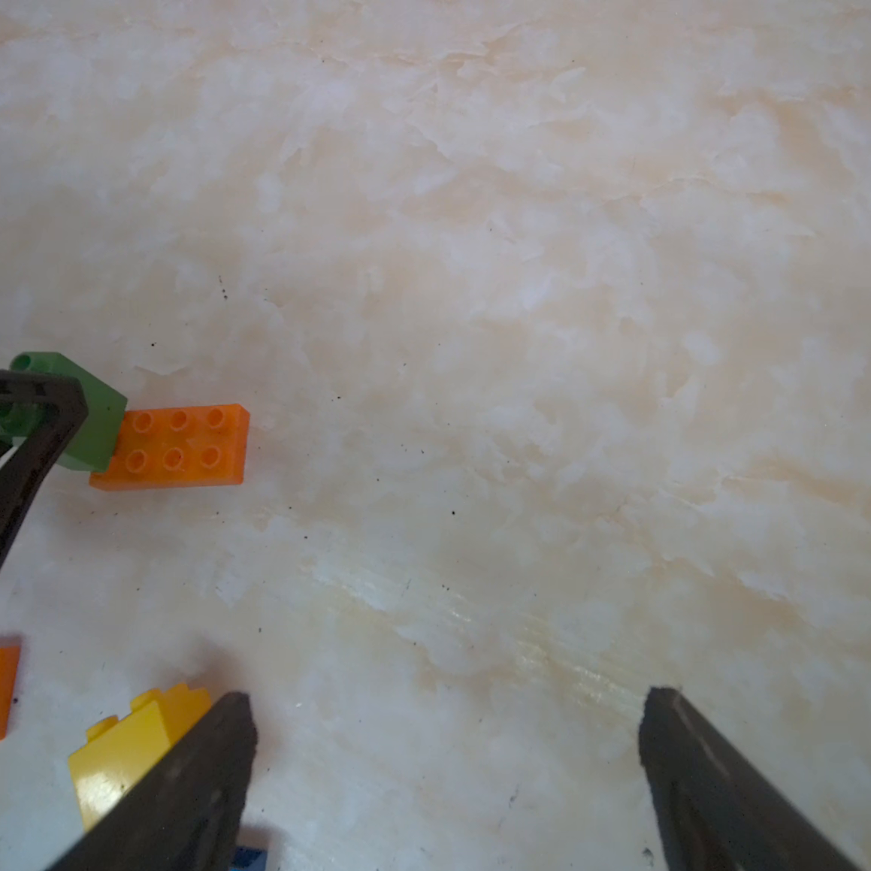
Query: Gripper needs to face the green lego brick at (11, 418). What's the shift across and up/down in cm? Number only. Positive means left and up.
Result: 14.5, 1.8
Query: Tell me whether the orange brick at (181, 446) is left or right of the end effector.
Result: left
Query: how far forward must the claw go to be level with the green lego brick at (11, 418)
Give it in cm. Number only.
Result: 8.9
